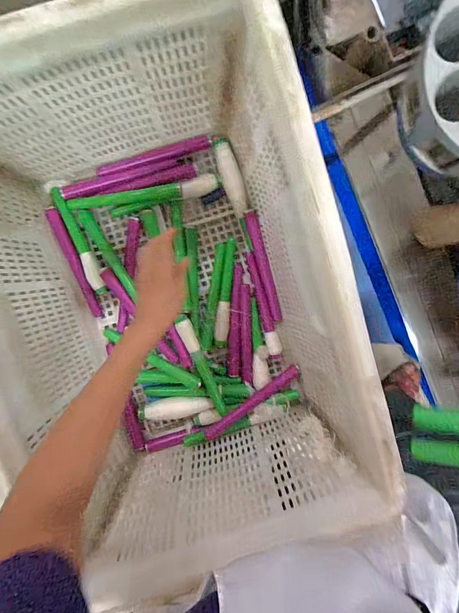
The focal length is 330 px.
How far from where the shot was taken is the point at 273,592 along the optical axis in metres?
0.222

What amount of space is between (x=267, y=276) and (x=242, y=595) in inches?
18.24

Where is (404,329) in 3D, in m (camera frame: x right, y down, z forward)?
(0.566, 0.074, 1.060)

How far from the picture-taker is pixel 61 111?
1.359ft

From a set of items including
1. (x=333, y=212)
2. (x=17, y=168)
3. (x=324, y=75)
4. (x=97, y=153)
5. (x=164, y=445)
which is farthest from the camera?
(x=324, y=75)

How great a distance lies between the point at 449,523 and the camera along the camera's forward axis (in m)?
0.452

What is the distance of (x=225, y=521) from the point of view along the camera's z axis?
41.9cm

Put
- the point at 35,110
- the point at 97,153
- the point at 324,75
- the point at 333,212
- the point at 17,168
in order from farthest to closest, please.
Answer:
the point at 324,75
the point at 97,153
the point at 17,168
the point at 35,110
the point at 333,212

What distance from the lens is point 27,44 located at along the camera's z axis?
1.004ft

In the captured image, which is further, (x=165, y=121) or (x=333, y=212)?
(x=165, y=121)

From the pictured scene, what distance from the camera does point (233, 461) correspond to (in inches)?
21.26

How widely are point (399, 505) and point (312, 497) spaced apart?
3.93 inches

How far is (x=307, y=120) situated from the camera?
1.042ft

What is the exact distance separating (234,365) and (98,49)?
19.08 inches

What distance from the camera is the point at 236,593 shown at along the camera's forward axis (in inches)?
8.31

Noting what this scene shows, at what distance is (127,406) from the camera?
0.612 meters

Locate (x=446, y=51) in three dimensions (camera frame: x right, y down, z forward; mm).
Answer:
(254, -298, 385)

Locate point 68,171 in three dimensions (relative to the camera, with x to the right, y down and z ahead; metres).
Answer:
(-0.266, -0.224, 0.544)

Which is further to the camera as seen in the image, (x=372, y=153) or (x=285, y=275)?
(x=372, y=153)

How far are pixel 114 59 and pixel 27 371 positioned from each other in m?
0.385

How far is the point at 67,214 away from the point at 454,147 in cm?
58.6

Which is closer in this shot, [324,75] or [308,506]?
[308,506]

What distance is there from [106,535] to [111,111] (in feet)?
1.850
